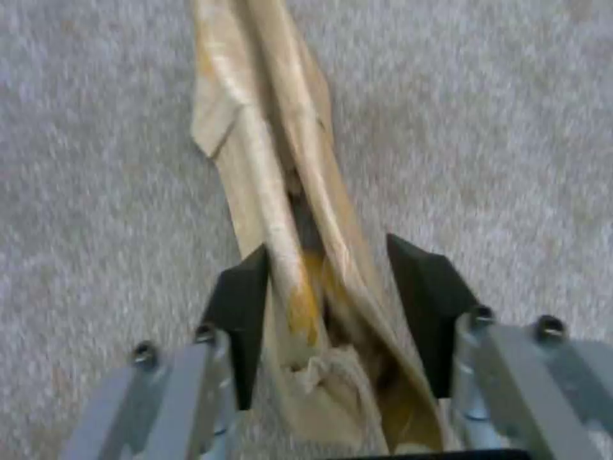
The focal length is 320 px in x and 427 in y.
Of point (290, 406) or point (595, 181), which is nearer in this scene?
point (290, 406)

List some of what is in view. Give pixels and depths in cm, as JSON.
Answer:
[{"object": "tan crumpled paper", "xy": [288, 211], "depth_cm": 13.2}]

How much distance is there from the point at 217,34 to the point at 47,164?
0.325ft

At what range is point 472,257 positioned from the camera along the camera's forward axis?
188 millimetres

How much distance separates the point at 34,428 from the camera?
13.2cm

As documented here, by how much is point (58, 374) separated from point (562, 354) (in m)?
0.18

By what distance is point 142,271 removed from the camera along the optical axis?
0.15 metres

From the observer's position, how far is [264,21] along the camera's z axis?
147mm

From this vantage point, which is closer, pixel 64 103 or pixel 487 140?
pixel 64 103

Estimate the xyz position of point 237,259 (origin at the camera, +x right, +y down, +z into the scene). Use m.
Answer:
(-0.036, 0.012, 0.163)

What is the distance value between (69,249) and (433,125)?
21.2 cm

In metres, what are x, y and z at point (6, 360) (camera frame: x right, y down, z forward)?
(-0.130, 0.043, 0.135)

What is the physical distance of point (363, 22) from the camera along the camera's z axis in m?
0.21

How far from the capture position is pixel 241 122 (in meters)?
0.14

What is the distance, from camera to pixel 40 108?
161 millimetres

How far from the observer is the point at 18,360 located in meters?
0.14

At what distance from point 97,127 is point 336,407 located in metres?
0.16

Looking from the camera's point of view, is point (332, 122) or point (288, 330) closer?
point (288, 330)
